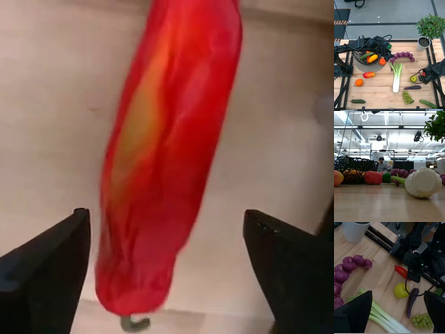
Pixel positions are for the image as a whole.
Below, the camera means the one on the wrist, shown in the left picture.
What's the distance from the claw tips to the red pepper at [160, 157]? No need to be exact. Tell me briefly.
About 30 mm.
